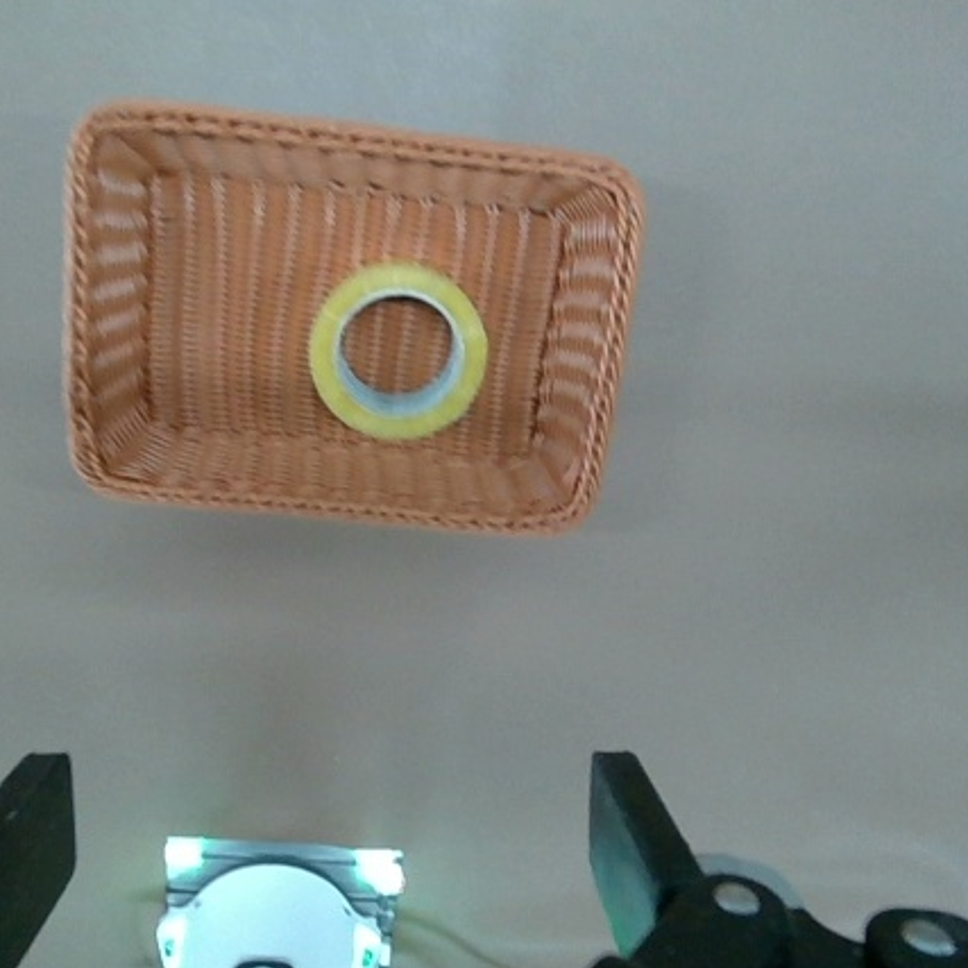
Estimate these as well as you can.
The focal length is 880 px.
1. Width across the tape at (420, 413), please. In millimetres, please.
112 mm.
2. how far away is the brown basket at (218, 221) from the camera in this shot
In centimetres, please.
57.3 cm.
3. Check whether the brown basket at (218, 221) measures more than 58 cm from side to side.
No.
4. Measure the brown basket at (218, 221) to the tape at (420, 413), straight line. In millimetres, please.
182 mm.
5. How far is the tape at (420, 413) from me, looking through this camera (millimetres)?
582 mm.
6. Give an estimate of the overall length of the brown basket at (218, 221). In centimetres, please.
34.0 cm.
